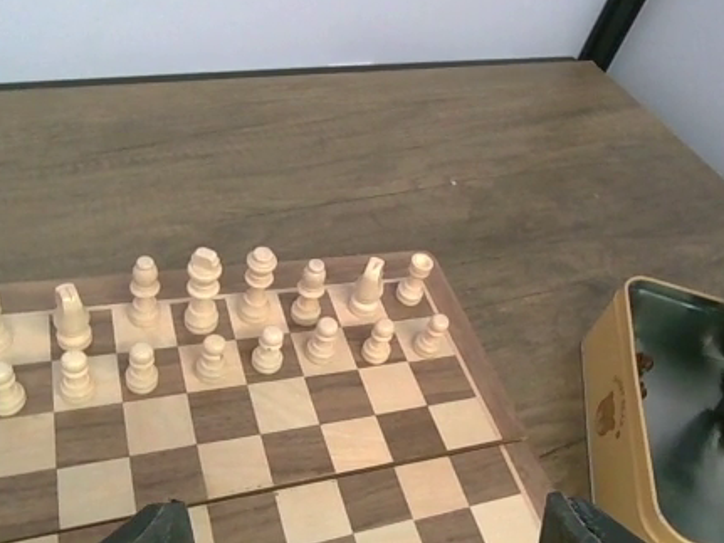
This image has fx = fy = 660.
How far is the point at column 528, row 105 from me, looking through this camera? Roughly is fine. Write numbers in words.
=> sixty-seven centimetres
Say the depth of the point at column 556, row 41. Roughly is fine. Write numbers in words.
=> seventy-nine centimetres
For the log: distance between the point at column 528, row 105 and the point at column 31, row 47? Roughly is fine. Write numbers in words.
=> forty-five centimetres
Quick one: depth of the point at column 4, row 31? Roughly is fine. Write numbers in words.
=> fifty-one centimetres
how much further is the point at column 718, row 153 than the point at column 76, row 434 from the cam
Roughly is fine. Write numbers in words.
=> forty-two centimetres
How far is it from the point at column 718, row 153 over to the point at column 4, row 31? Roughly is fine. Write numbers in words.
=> sixty-nine centimetres
